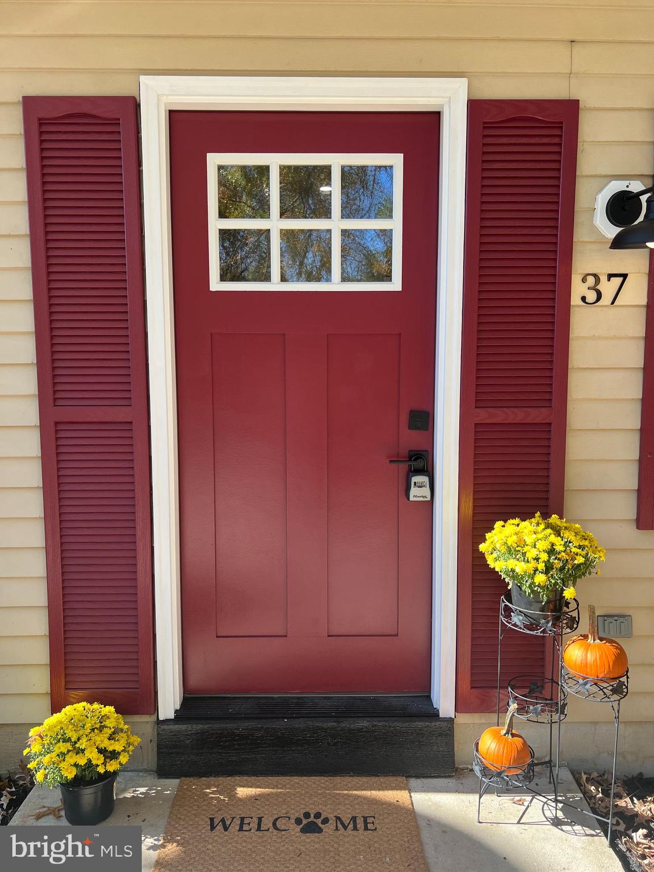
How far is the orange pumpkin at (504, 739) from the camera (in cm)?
238.5
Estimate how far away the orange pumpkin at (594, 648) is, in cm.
234.6
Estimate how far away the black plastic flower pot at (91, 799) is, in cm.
237.5
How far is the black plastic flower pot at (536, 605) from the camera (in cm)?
237.9
